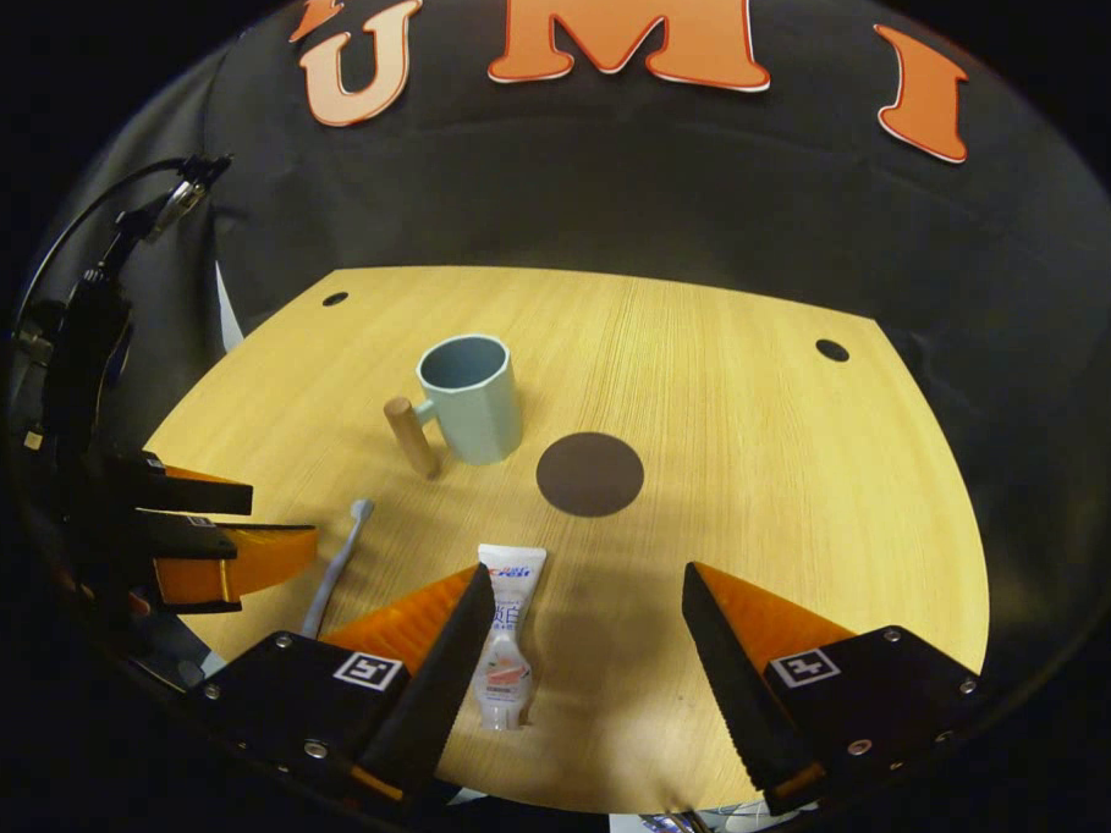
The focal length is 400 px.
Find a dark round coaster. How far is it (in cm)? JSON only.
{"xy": [589, 474], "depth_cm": 31.3}
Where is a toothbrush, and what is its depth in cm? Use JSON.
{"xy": [335, 566], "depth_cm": 25.1}
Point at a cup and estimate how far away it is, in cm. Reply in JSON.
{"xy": [469, 397], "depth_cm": 26.0}
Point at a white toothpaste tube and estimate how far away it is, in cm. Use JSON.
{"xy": [507, 632], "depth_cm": 21.1}
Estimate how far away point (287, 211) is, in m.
0.54
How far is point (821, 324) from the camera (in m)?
0.47
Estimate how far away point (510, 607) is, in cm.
22.3
